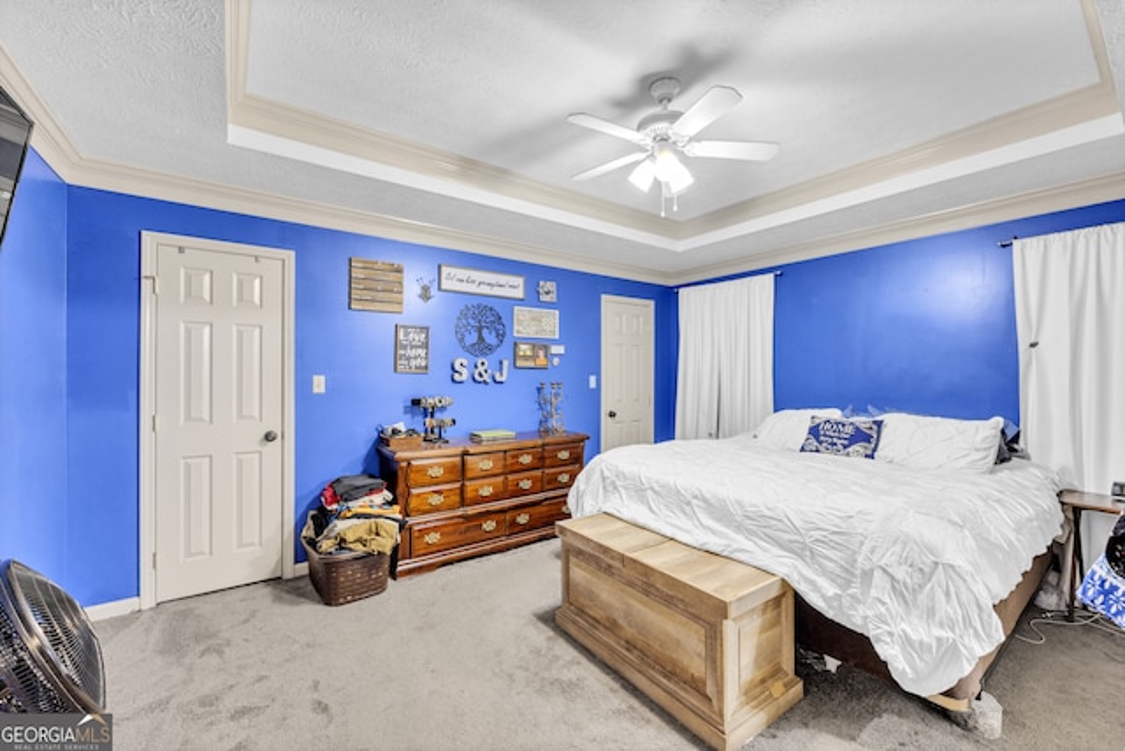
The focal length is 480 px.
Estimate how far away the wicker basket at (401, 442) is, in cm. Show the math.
Edges: (382, 444), (423, 440)
Real size ≈ 29.0 cm
Size in pixels = √((423 - 382)² + (444 - 440)²) = 41 px
Distance from the camera = focal length · real size / size in pixels = 480 · 29.0 / 41 = 339.5 cm
